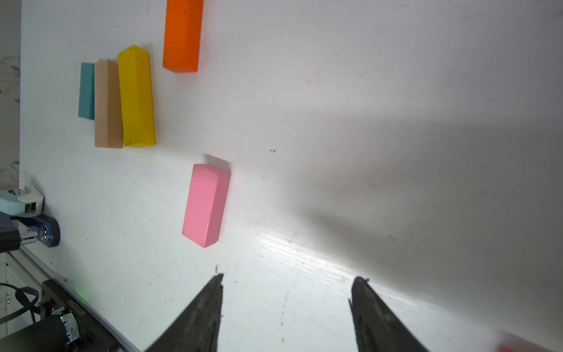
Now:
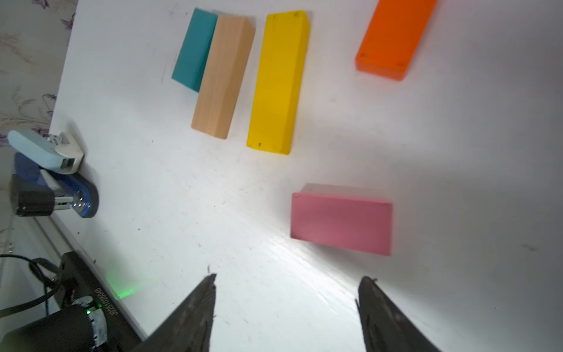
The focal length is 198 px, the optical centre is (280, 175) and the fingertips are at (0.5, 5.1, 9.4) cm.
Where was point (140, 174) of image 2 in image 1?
[81, 197]
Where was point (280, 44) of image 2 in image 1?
[127, 70]
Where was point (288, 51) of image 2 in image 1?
[132, 73]
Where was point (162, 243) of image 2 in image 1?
[103, 242]
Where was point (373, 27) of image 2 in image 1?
[165, 44]
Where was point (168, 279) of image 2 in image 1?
[112, 269]
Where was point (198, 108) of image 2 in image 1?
[96, 131]
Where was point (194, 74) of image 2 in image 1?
[89, 108]
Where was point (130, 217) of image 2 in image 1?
[81, 232]
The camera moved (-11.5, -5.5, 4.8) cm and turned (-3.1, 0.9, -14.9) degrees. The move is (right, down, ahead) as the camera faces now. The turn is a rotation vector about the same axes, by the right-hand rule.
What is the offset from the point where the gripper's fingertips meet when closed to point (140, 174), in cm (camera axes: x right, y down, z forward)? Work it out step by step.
In image 1: (81, 197)
Lens distortion: small
Without the rotation = (81, 197) rotated by (3.1, -0.9, 14.9) degrees = (77, 133)
Disparity in x = 77 − 140 = -63 px
Pixels from centre = 77 − 280 = -203 px
Depth = (focal length × move right − pixels from centre × move ahead) ÷ disparity = (198 × (-11.5) − (-203) × 4.8) ÷ (-63) = (-2277 − (-974.4)) ÷ (-63) = -1302.6 ÷ (-63) = 20.7 cm
Right of the camera = (x − centre x) × depth ÷ focal length = (140 − 280) × 20.7 ÷ 198 = -14.6 cm
Down from the camera = (y − centre y) × depth ÷ focal length = (174 − 175) × 20.7 ÷ 198 = -0.1 cm
Offset = (right, down, depth) − fingertips = (-14.6, -0.1, 20.7) − (0.5, 5.1, 9.4) = (-15.1, -5.2, 11.3) cm
Between the fingers? no
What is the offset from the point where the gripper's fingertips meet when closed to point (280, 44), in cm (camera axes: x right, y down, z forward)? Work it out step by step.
In image 1: (127, 70)
Lens distortion: small
Without the rotation = (127, 70) rotated by (3.1, -0.9, 14.9) degrees = (152, 16)
Disparity in x = 152 − 280 = -128 px
Pixels from centre = 152 − 280 = -128 px
Depth = (focal length × move right − pixels from centre × move ahead) ÷ disparity = (198 × (-11.5) − (-128) × 4.8) ÷ (-128) = (-2277 − (-614.4)) ÷ (-128) = -1662.6 ÷ (-128) = 13.0 cm
Right of the camera ≈ -0.1 cm
Down from the camera ≈ -8.0 cm
Offset = (right, down, depth) − fingertips = (-0.1, -8.0, 13.0) − (0.5, 5.1, 9.4) = (-0.6, -13.1, 3.6) cm
Between the fingers? no
